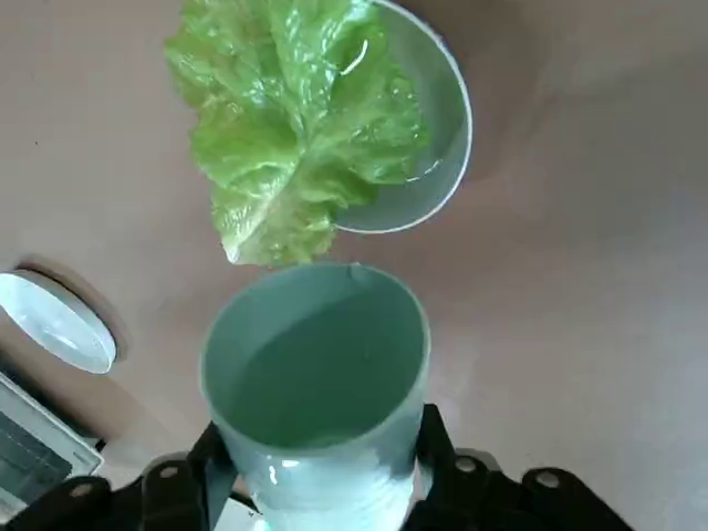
In terms of distance to the camera, which is greater: the green cup located at (314,375) or the smaller grey dish located at (443,144)? Reply in plain English. -> The smaller grey dish is the farther one.
Which sits in front relative to the camera, the point at (526,105) or the point at (14,293)? Reply in plain English. -> The closer one is the point at (526,105).
Depth reading at the point at (518,206)? Reply in plain English. -> Close to 25.2 cm.
What's the distance from my viewpoint to the point at (540,409)? Reply in plain English. -> Looks like 35.3 cm.
Is the point at (146,49) nearer the camera than the point at (260,128) is? True or false? -> False
What depth would a depth sensor at the camera report for the point at (372,433)? Reply in plain English. -> Approximately 10.2 cm.
Next, the distance between the smaller grey dish located at (443,144) and the green cup located at (314,375). Reply in plain English. -> About 12.3 cm.
